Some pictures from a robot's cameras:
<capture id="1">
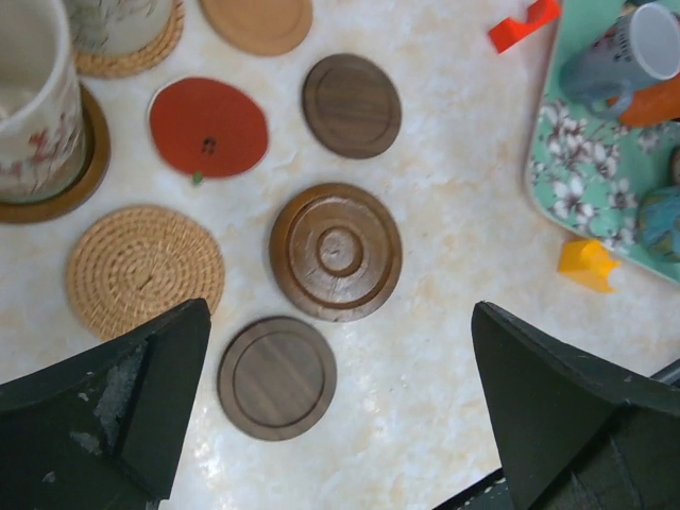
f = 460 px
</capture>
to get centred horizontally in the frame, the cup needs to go left.
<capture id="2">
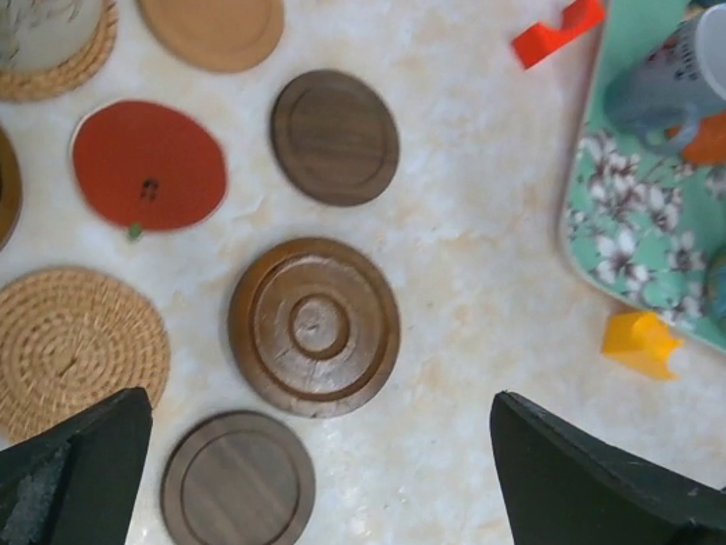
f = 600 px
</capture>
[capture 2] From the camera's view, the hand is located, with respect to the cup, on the left.
